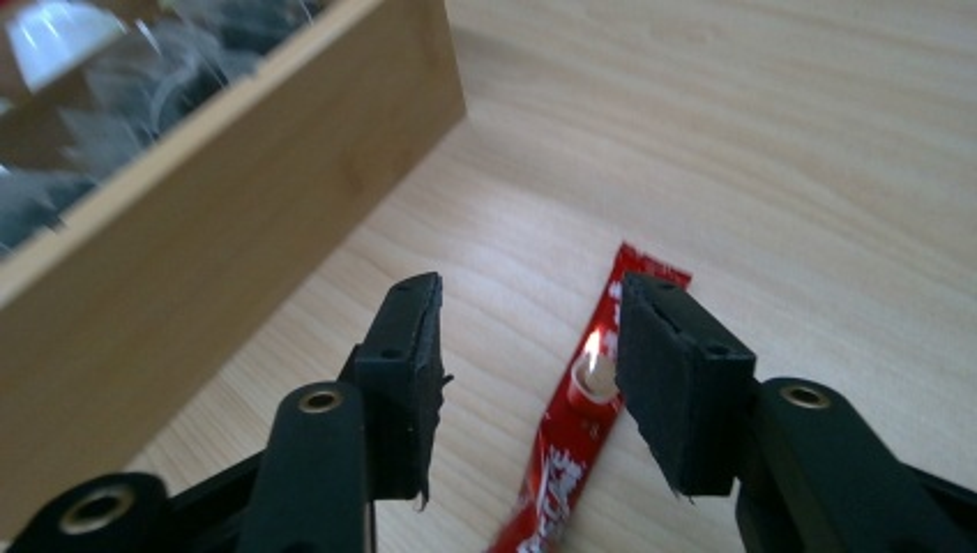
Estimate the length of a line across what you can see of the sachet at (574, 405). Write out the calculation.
Actual size: about 2.1 cm
Endpoints: (553, 395), (613, 424)
Size in pixels = sqrt((613 - 553)^2 + (424 - 395)^2) = 67 px
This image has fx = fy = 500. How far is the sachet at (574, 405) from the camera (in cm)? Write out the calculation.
Distance from the camera = focal length * actual size / size in pixels = 500 * 2.1 / 67 = 15.7 cm
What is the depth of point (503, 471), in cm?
15.7
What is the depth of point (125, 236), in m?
0.137
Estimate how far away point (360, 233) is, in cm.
21.4
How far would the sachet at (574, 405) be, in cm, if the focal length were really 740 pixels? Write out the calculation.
Distance from the camera = focal length * actual size / size in pixels = 740 * 2.1 / 67 = 23.2 cm
